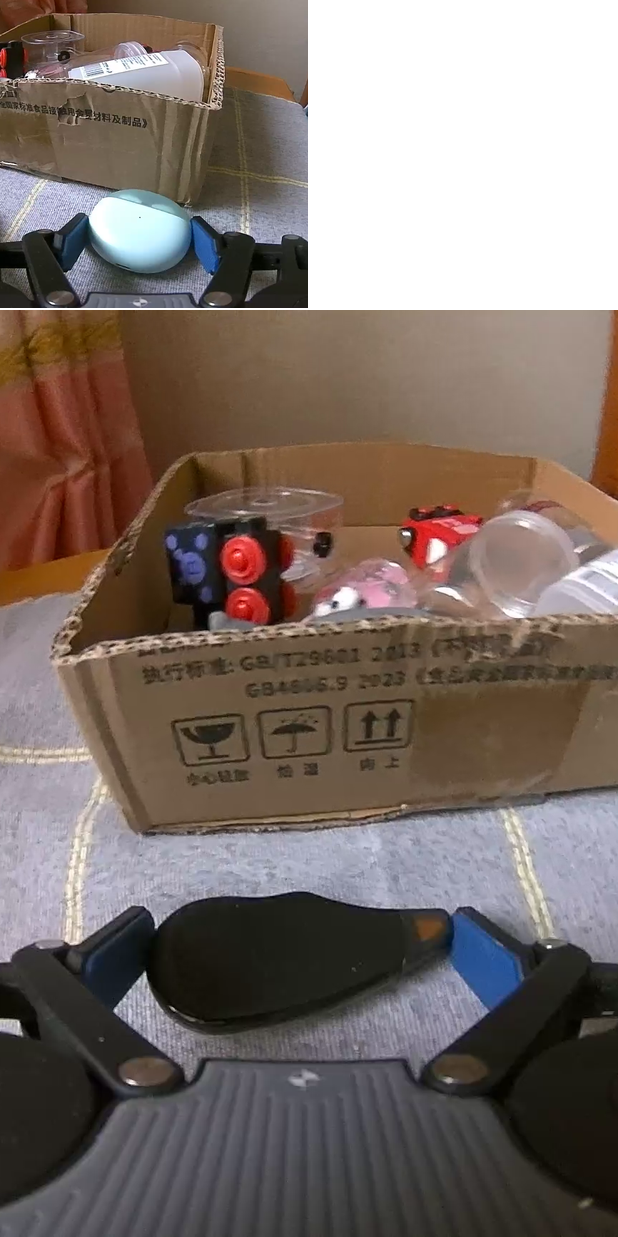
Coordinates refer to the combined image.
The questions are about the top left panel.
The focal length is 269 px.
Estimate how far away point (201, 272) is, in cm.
14.1
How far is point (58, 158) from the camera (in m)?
0.173
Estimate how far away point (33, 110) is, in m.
0.152
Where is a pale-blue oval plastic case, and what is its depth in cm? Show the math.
Location: (140, 230)
Opposite edges: (88, 218), (190, 244)
Size in pixels = sqrt((190 - 88)**2 + (244 - 218)**2) = 105 px
True size ~ 5.3 cm
Depth = focal length * true size / size in pixels = 269 * 5.3 / 105 = 13.6 cm
